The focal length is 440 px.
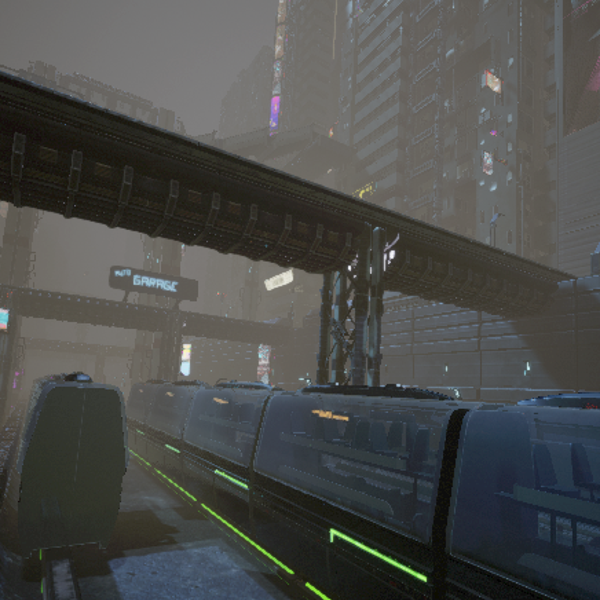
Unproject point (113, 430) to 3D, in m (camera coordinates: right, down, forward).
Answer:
(-5.87, 4.14, 13.70)

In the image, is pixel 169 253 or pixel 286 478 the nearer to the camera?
pixel 286 478

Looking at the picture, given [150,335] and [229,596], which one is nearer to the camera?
[229,596]

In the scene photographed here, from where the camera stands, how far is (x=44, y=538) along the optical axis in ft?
40.4

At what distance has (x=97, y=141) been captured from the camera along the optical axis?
12.9 metres

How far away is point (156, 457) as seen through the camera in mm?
26228

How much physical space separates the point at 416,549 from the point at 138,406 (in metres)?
32.3

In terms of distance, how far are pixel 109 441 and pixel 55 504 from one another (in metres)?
2.22

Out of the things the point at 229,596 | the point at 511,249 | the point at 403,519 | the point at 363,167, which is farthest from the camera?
the point at 363,167

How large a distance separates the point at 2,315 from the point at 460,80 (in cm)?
5325

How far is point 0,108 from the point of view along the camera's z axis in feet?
38.9

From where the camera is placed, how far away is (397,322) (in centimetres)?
3526

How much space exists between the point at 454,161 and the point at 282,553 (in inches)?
1863

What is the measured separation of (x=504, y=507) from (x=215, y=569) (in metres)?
10.2

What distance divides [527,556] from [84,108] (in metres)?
14.3

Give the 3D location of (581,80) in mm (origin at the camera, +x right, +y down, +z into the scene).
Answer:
(32129, -24729, 52077)

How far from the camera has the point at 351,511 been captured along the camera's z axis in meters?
10.1

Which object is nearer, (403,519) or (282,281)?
(403,519)

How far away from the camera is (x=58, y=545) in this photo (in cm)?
1243

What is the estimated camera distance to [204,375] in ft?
243

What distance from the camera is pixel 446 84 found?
183 ft

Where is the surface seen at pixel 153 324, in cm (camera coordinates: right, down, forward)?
(-1400, 247, 4256)

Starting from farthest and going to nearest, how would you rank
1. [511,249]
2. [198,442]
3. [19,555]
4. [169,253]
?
[169,253] > [511,249] > [198,442] > [19,555]
